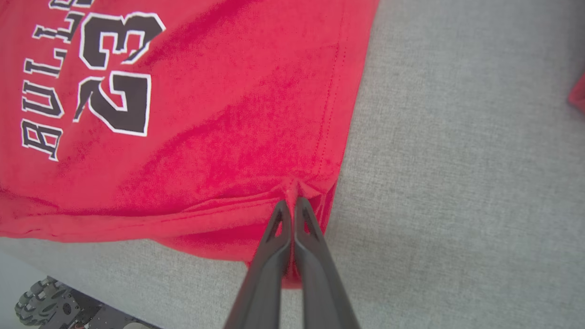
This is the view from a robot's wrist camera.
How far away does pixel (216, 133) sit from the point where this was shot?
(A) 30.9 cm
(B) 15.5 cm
(B) 15.5 cm

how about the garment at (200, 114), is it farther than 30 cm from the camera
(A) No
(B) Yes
(A) No

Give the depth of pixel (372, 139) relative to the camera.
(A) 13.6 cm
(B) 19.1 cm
(A) 13.6 cm

